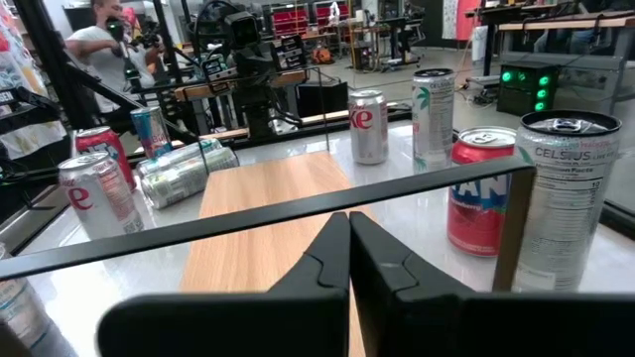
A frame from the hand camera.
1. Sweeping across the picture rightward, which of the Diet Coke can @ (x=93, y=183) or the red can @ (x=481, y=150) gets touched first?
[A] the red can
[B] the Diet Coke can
B
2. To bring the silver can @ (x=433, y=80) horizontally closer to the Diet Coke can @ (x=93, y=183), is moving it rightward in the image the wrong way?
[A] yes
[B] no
A
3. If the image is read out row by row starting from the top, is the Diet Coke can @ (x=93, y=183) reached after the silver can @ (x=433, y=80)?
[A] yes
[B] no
A
